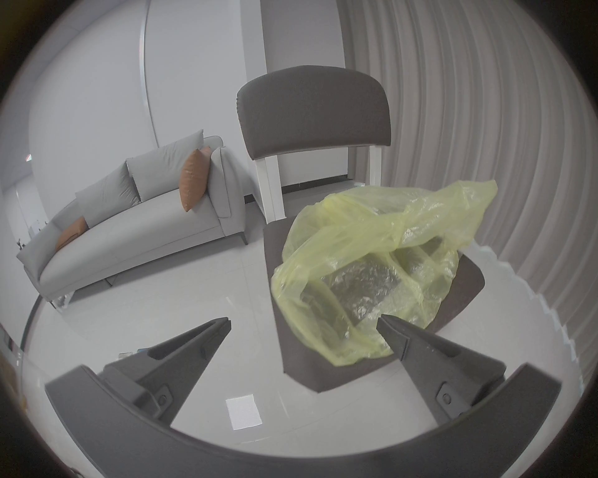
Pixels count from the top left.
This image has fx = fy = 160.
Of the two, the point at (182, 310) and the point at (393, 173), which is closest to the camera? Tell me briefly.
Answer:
That's the point at (182, 310).
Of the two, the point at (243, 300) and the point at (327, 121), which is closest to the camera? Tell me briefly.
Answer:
That's the point at (327, 121).
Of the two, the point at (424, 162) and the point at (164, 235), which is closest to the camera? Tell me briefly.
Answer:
That's the point at (164, 235).
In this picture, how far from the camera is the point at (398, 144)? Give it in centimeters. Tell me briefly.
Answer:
That's 122.5 centimetres.
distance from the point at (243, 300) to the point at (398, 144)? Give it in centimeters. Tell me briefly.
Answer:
~175.6 centimetres
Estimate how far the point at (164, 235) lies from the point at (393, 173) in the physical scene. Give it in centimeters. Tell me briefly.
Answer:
Best guess: 195.7 centimetres.
